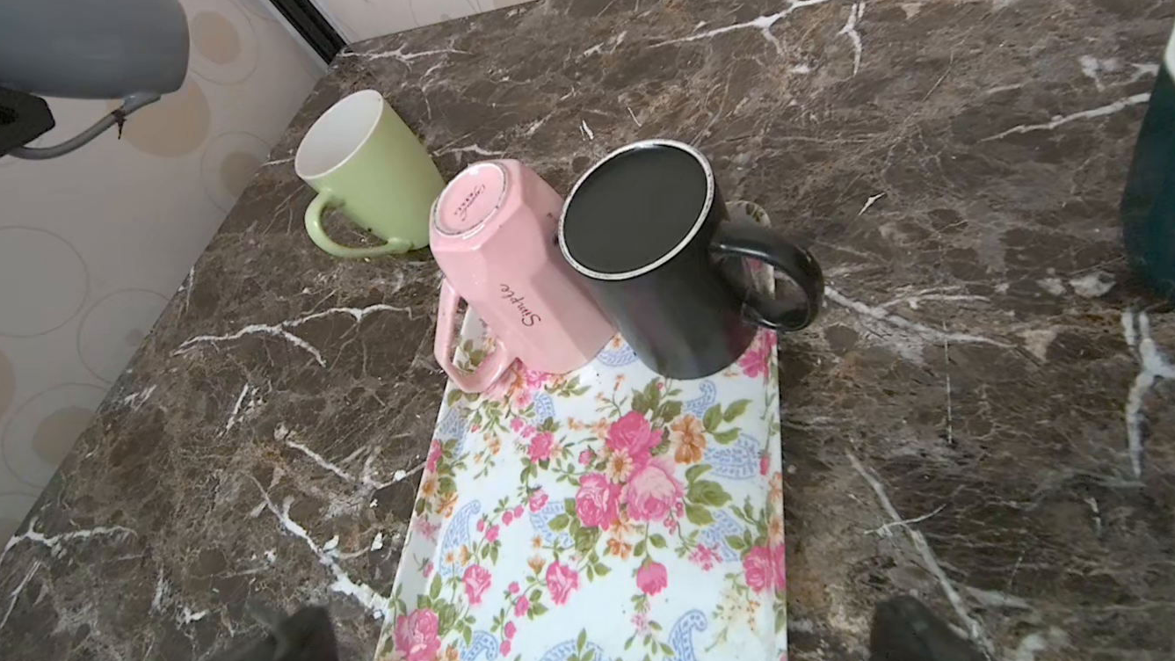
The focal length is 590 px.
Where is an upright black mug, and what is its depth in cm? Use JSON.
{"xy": [670, 283], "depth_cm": 26.2}
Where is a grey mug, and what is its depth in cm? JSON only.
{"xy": [59, 10], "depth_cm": 29.0}
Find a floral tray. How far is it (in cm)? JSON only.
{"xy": [428, 531], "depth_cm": 34.7}
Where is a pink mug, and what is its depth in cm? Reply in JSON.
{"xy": [505, 283], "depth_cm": 30.6}
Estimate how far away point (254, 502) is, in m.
0.433
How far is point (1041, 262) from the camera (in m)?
0.286
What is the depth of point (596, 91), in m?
0.509
